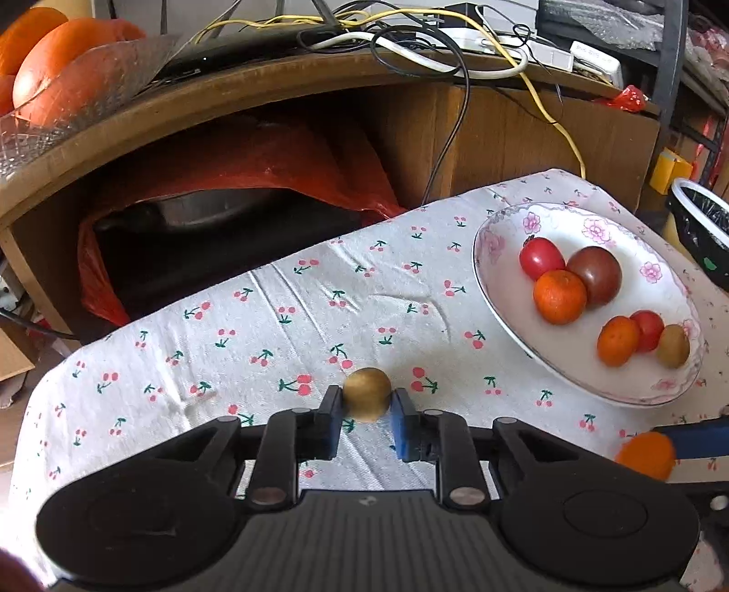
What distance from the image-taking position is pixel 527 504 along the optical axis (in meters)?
0.051

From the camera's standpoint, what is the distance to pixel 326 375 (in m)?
0.170

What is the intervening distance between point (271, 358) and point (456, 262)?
0.135 m

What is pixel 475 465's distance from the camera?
73 millimetres

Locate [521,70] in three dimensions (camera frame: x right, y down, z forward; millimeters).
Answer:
(134, -211, 214)

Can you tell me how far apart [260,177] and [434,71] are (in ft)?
0.515

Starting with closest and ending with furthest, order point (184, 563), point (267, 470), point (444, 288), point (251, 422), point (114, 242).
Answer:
1. point (184, 563)
2. point (267, 470)
3. point (251, 422)
4. point (444, 288)
5. point (114, 242)

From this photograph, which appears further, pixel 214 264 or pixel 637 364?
pixel 214 264

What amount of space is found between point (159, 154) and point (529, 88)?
1.163ft

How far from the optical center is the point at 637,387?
145mm

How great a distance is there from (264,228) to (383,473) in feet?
0.803

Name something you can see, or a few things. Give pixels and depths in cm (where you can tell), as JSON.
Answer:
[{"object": "wooden shelf", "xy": [273, 91], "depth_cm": 17.6}, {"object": "red bag", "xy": [255, 164], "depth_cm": 25.0}, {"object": "black bin", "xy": [702, 227]}, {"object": "cherry-print cloth", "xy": [273, 328], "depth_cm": 18.7}, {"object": "small brown fruit", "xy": [367, 394], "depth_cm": 14.1}, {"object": "floral white bowl", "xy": [501, 296]}]

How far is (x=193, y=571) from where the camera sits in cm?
3.5

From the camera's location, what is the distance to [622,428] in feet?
0.462

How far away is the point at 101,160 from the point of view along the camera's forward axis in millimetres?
148

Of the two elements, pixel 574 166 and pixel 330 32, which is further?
pixel 574 166

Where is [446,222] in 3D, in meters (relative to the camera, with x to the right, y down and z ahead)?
(0.060, -0.070, 0.245)

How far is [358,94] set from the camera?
0.392m
